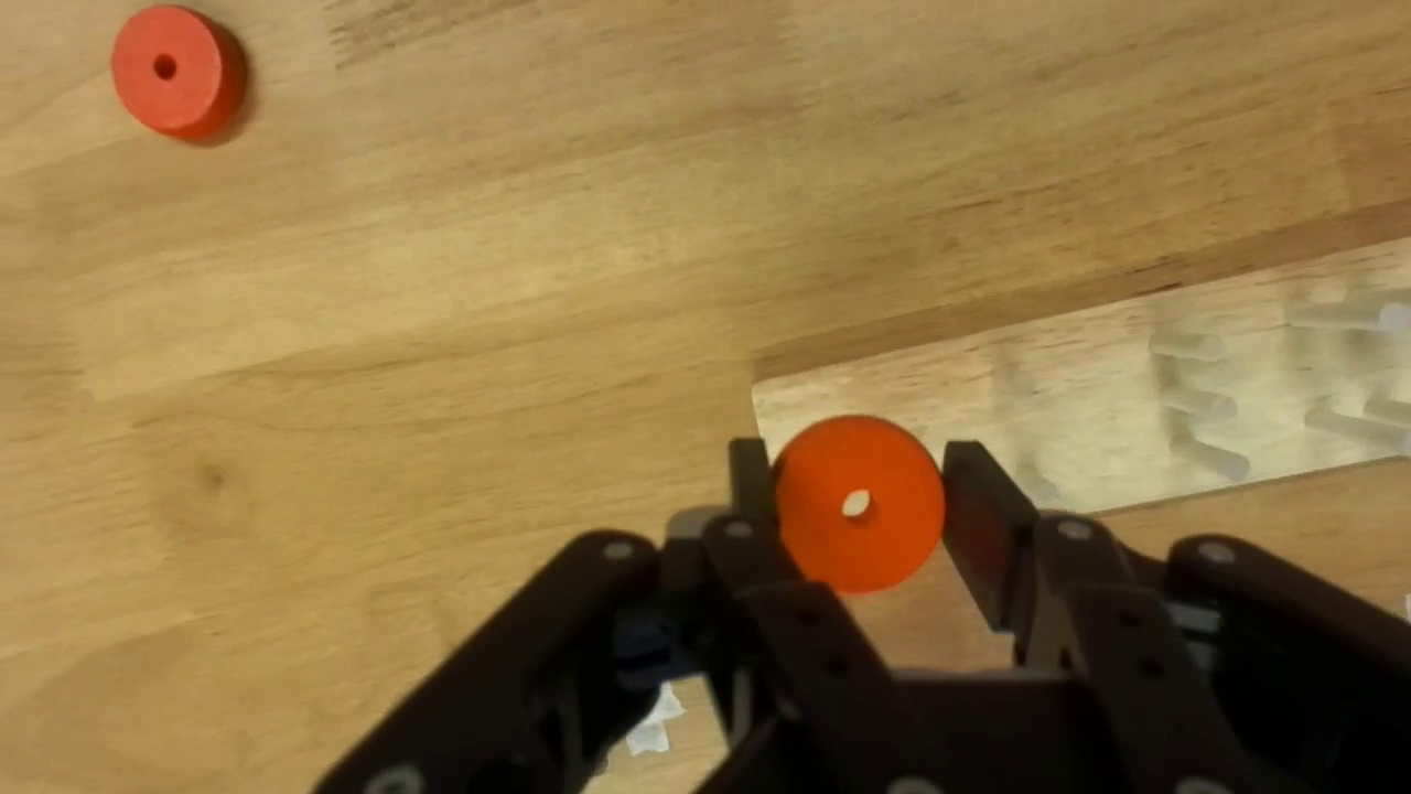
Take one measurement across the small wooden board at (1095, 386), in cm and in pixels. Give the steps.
Physical size ≈ 5.4 cm
Edge pixels: (1079, 311), (1123, 508)
Apparent size = √((1123 − 1079)² + (508 − 311)²) = 202 px
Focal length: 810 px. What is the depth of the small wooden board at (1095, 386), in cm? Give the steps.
Depth = focal length × physical size / apparent size = 810 × 5.4 / 202 = 21.7 cm
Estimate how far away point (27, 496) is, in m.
0.268
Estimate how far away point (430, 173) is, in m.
0.241
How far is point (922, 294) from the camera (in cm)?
22.8
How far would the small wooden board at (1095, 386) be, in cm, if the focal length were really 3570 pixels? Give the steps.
Depth = focal length × physical size / apparent size = 3570 × 5.4 / 202 = 95.4 cm
